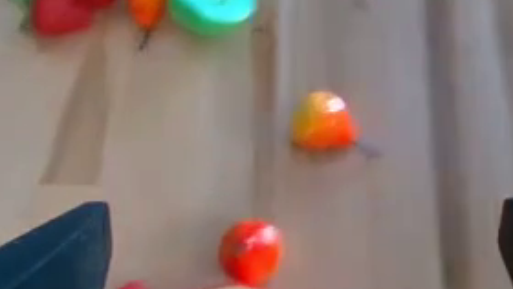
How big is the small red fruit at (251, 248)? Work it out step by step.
Actual size: about 3.0 cm
Edges: (251, 220), (251, 284)
Apparent size = 284 - 220 = 64 px
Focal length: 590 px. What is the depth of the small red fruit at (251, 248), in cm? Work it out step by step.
Distance = focal length * actual size / apparent size = 590 * 3.0 / 64 = 27.7 cm
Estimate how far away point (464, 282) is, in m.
0.297
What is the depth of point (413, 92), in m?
0.338
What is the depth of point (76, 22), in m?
0.345
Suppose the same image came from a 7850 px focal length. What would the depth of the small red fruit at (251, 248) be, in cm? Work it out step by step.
Distance = focal length * actual size / apparent size = 7850 * 3.0 / 64 = 368.0 cm
